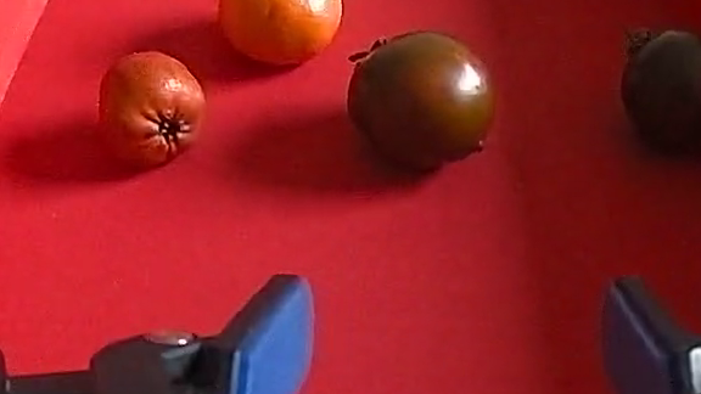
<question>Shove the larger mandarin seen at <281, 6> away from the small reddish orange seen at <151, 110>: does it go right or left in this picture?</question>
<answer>right</answer>
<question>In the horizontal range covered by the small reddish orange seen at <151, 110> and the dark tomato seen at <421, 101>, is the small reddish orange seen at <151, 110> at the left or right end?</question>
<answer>left</answer>
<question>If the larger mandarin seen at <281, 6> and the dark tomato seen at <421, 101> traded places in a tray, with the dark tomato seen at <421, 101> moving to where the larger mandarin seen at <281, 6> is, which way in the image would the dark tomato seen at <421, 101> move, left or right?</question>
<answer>left</answer>
